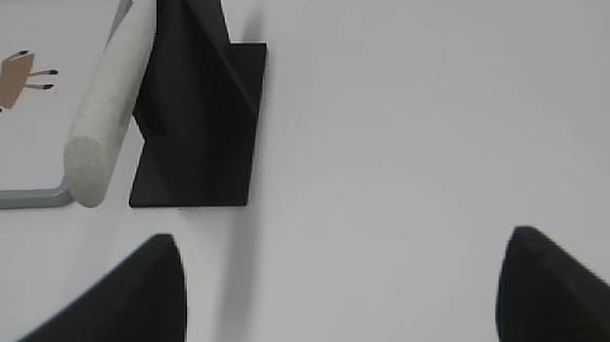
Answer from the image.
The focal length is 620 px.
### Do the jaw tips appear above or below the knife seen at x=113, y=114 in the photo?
below

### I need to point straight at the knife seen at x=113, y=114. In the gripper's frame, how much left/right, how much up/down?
0.097 m to the left, 0.023 m down

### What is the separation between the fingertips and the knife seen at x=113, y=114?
~0.184 m

